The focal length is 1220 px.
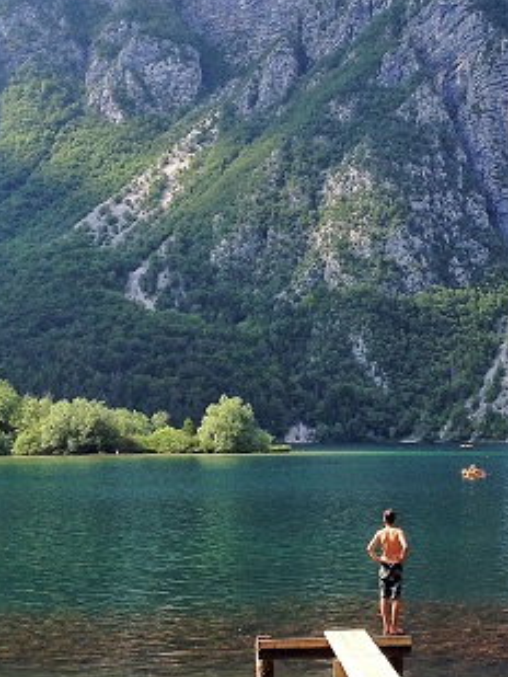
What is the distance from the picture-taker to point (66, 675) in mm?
36841

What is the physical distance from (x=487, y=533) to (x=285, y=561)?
2012 centimetres

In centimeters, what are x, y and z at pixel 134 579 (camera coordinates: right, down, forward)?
(-538, 1102, 5800)

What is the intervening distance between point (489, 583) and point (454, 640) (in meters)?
14.7

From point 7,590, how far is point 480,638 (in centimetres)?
2259

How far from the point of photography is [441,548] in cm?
7042

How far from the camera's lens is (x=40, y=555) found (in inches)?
2664

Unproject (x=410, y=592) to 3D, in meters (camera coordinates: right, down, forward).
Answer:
(6.82, 10.94, 53.46)

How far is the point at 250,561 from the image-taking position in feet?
211

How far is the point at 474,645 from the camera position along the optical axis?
4081 centimetres

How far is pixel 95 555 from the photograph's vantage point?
67228 mm

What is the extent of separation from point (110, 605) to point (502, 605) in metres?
15.6

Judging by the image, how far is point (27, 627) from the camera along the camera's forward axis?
150 ft

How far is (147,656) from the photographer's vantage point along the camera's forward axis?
131 ft

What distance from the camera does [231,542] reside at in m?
73.4

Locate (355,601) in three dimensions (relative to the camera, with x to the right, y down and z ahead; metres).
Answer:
(4.21, 10.66, 50.63)
